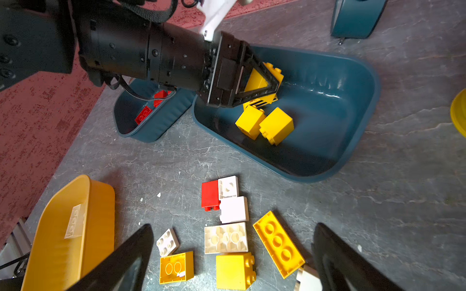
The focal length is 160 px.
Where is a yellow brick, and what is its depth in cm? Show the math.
Position in the image: (235, 273)
Opposite edges: (216, 272), (254, 271)
Size in pixels = sqrt((254 - 216)^2 + (272 - 271)^2) = 38 px
Real size: about 4.7 cm
Distance from the camera = focal length * real size / size in pixels = 160 * 4.7 / 38 = 19.8 cm
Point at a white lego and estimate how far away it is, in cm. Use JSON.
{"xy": [225, 238], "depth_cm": 22.6}
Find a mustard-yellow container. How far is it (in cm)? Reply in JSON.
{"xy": [63, 259], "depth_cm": 35.9}
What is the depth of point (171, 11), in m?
0.144
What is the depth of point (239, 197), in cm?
24.5
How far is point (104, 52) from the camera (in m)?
0.135
